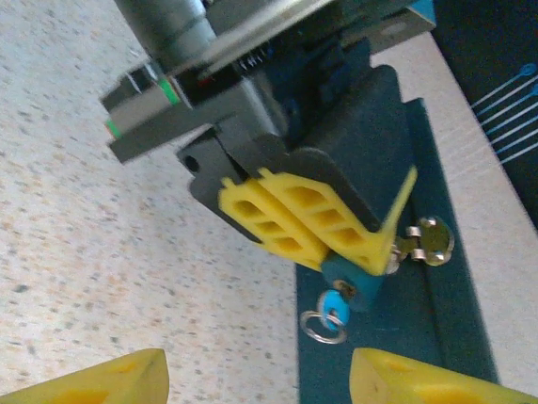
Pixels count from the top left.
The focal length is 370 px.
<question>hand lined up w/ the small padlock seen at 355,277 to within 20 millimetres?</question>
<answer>nope</answer>
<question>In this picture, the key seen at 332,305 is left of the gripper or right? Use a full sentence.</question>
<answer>In this image, the key seen at 332,305 sits on the gripper's right.</answer>
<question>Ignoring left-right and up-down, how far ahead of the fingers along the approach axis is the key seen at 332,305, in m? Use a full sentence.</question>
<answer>The axial distance from the jaws to the key seen at 332,305 is 0.04 metres.</answer>
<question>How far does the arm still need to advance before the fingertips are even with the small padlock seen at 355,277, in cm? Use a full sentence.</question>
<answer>The forward distance from the fingertips along the approach axis to the small padlock seen at 355,277 is 4 centimetres.</answer>
